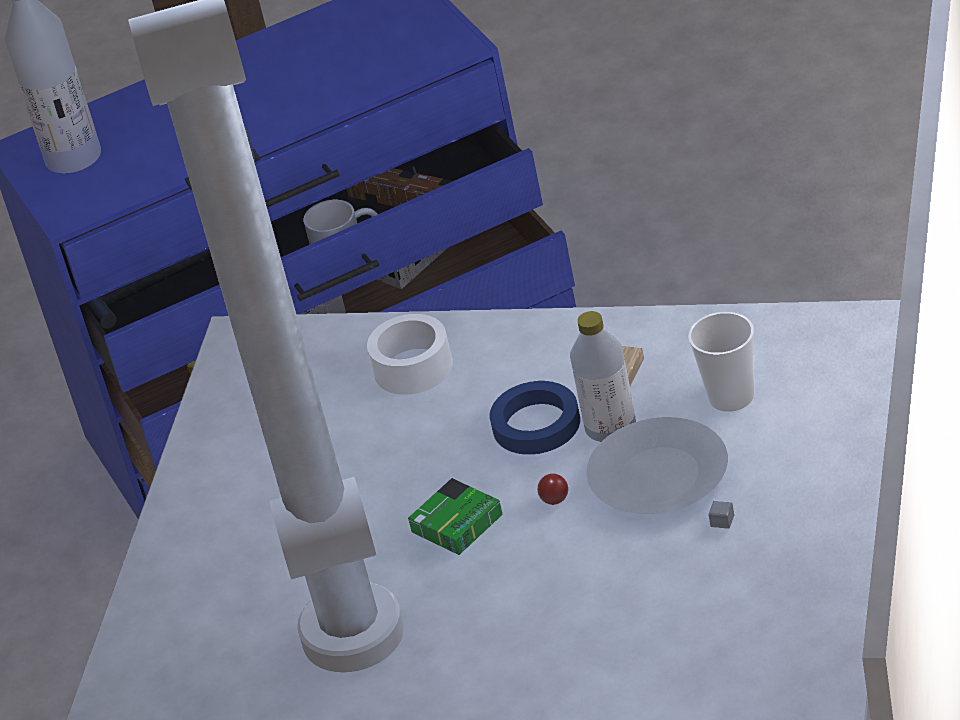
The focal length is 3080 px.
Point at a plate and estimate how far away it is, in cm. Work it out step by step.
Position in the image: (657, 465)
Edge pixels: (587, 465), (726, 465)
Size in pixels = 726 - 587 = 139 px
Actual size ≈ 16.9 cm
Depth = focal length * actual size / size in pixels = 3080 * 16.9 / 139 = 374.5 cm
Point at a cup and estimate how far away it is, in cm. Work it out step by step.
Position in the image: (725, 358)
Edge pixels: (721, 312), (721, 410)
Size in pixels = 410 - 312 = 98 px
Actual size ≈ 12.0 cm
Depth = focal length * actual size / size in pixels = 3080 * 12.0 / 98 = 377.1 cm
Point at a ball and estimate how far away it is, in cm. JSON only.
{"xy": [552, 489], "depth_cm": 367.4}
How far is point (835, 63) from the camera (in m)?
5.56
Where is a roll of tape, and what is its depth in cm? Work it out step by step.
Position in the image: (414, 368)
Edge pixels: (371, 363), (448, 344)
Size in pixels = sqrt((448 - 371)^2 + (363 - 344)^2) = 79 px
Actual size ≈ 10.1 cm
Depth = focal length * actual size / size in pixels = 3080 * 10.1 / 79 = 393.8 cm
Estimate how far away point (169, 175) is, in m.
4.59
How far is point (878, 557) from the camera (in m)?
2.72
